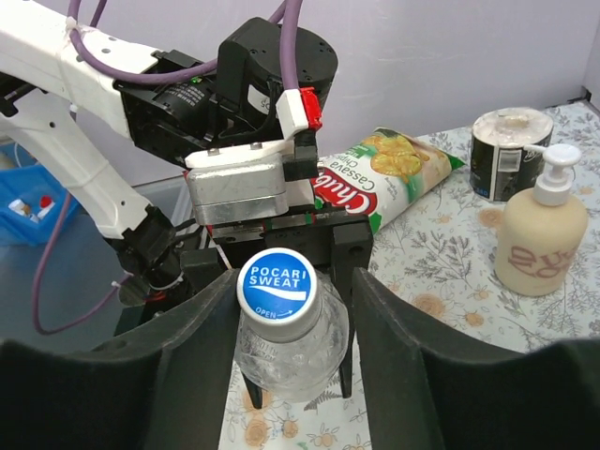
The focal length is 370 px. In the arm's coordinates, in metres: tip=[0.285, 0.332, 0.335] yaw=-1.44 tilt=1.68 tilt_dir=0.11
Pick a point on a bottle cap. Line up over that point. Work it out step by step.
Bottle cap: at (279, 304)
Spot straight below the gripper: (296, 276)
Offset right in the picture ≈ -0.003 m
Offset up in the picture ≈ -0.022 m
Picture right, in the arm's axes = (cos(yaw), sin(yaw)) = (cos(-1.44), sin(-1.44)) = (0.130, -0.991)
Picture up, in the arm's axes = (-sin(yaw), cos(yaw)) = (0.991, 0.130)
Move = offset right · picture right + offset up · picture up = -0.003 · (0.130, -0.991) + (-0.022) · (0.991, 0.130) = (-0.022, 0.000) m
Target = tip + move = (0.285, 0.332) + (-0.022, 0.000) = (0.263, 0.332) m
Distance to move = √((-0.022)² + 0.000²) = 0.022 m
Lined up before moving (within 0.02 m)? 0.022 ≥ 0.02, so no
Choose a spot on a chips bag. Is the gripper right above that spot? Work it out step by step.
Chips bag: at (378, 178)
Spot straight below the gripper: (296, 276)
Offset right in the picture ≈ 0.061 m
Offset up in the picture ≈ 0.349 m
Picture right, in the arm's axes = (cos(yaw), sin(yaw)) = (cos(-1.44), sin(-1.44)) = (0.130, -0.991)
Picture up, in the arm's axes = (-sin(yaw), cos(yaw)) = (0.991, 0.130)
Move = offset right · picture right + offset up · picture up = 0.061 · (0.130, -0.991) + 0.349 · (0.991, 0.130) = (0.354, -0.015) m
Target = tip + move = (0.285, 0.332) + (0.354, -0.015) = (0.639, 0.317) m
Distance to move = √(0.354² + (-0.015)²) = 0.354 m
Lined up (within 0.02 m)? 0.354 ≥ 0.02, so no
